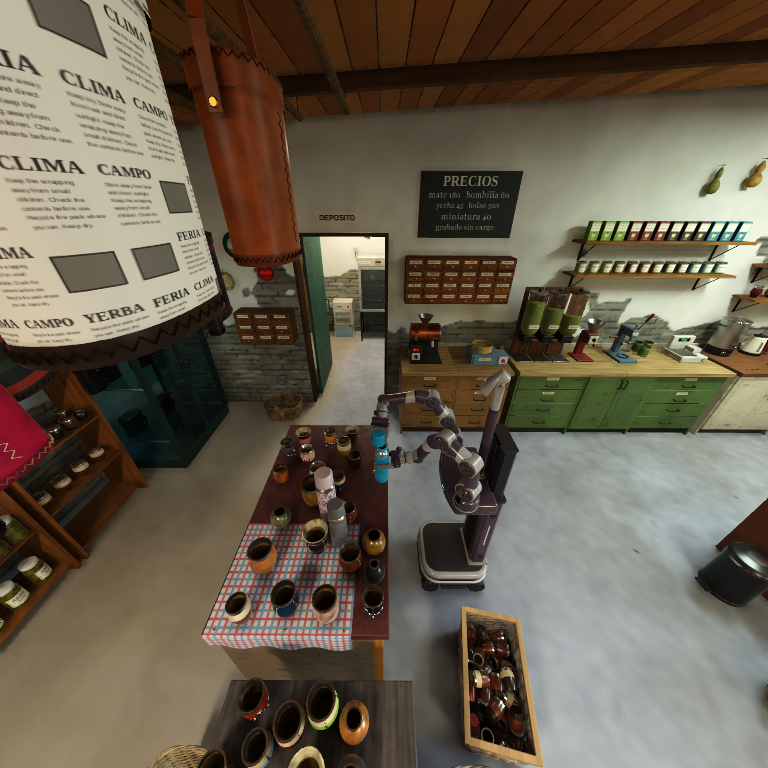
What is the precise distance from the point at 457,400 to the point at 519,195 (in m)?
2.057

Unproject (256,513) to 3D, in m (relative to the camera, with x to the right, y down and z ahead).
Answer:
(-0.741, 0.753, 1.686)

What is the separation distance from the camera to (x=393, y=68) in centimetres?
159.6

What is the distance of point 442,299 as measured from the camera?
3.038m

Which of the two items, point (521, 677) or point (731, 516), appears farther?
point (731, 516)

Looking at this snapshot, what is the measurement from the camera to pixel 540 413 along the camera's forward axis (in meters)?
3.270

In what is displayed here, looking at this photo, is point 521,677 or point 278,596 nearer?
point 278,596

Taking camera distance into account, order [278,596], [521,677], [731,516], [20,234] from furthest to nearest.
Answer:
[731,516]
[521,677]
[278,596]
[20,234]

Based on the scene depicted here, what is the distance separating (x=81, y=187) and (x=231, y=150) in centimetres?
32.1

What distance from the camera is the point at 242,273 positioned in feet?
10.170

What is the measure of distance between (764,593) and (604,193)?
3.361 m

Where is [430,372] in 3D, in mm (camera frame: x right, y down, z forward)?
(474, -117, 2954)

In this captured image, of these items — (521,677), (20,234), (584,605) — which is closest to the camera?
(20,234)

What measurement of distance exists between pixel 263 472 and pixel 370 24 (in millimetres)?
3167

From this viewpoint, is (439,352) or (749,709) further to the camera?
(439,352)

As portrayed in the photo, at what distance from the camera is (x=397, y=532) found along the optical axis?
240.6 centimetres

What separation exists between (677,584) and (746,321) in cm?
291.1

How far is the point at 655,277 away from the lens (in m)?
2.879

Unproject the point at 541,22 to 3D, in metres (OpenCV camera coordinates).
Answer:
(0.677, -1.554, 1.247)

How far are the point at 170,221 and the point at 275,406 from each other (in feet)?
12.146

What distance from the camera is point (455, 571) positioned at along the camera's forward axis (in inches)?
75.72

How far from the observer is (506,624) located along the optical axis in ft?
5.707

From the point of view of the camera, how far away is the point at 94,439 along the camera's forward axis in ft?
8.039
